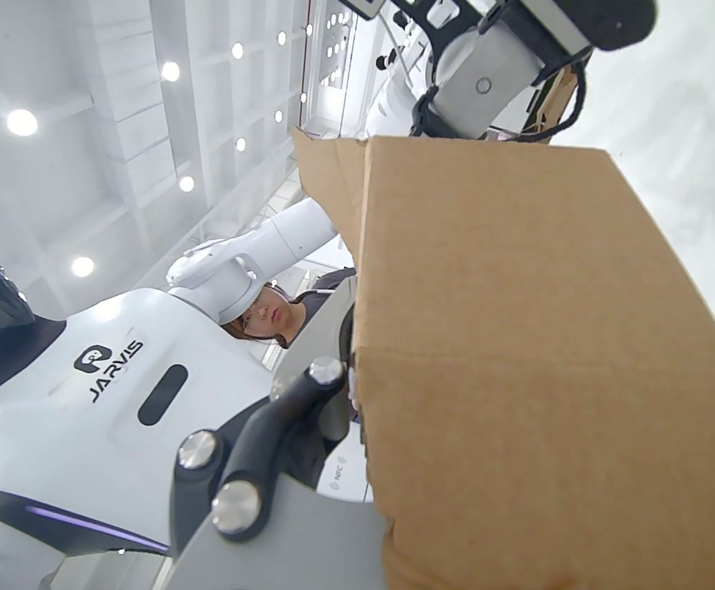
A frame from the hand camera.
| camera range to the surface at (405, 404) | 6.0 centimeters. |
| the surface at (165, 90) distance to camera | 440.9 centimeters. |
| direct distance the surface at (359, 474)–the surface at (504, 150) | 43.1 centimeters. |
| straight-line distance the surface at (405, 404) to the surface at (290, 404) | 3.0 centimeters. |
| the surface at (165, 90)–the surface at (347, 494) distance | 565.1 centimeters. |
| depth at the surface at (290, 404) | 7.8 centimeters. |
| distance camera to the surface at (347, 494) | 41.8 centimeters. |
